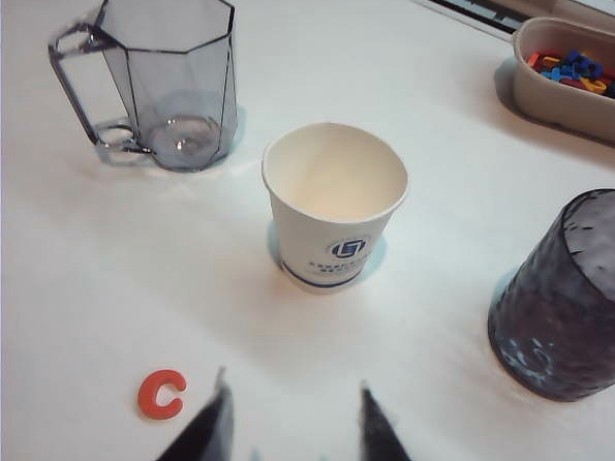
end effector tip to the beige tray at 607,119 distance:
38 centimetres
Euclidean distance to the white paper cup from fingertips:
20 centimetres
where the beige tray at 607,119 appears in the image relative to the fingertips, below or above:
above
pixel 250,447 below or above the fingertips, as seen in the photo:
below
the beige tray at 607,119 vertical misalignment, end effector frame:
down by 6 centimetres
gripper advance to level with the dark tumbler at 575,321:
9 centimetres
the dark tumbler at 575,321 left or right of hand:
right
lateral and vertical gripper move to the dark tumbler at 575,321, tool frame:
right by 11 centimetres, then down by 7 centimetres
